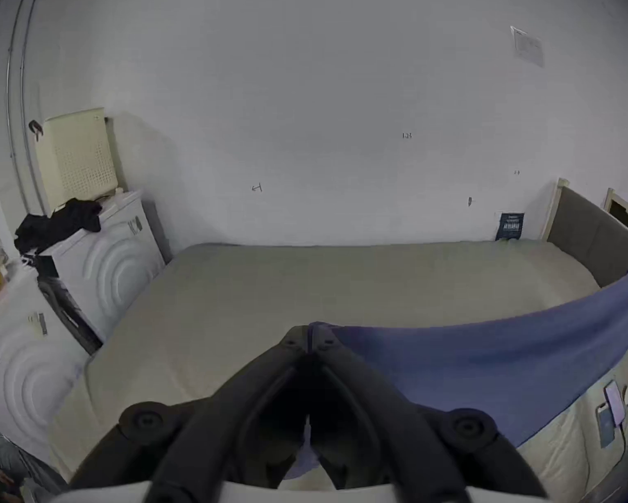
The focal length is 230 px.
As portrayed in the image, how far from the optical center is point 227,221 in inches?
42.72

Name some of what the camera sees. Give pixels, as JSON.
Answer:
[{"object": "shirt", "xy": [492, 368]}]

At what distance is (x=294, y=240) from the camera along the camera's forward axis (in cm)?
109.9

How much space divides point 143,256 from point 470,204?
158.6 centimetres

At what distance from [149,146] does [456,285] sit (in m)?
1.499

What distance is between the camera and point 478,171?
829 millimetres

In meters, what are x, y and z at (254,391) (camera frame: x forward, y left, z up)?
(0.066, 0.019, -0.046)

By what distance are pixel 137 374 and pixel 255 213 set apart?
815mm

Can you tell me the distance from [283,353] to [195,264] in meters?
1.013

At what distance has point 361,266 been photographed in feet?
2.910

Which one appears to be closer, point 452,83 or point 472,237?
point 452,83

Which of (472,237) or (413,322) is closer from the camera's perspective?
(413,322)

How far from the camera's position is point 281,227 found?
107.0 cm

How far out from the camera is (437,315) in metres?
0.642

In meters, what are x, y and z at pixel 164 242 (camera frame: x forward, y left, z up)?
(1.201, 0.886, 0.041)

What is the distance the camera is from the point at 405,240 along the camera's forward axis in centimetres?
104.5

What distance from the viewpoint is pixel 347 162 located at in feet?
2.899

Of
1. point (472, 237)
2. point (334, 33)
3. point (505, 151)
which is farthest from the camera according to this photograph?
point (472, 237)
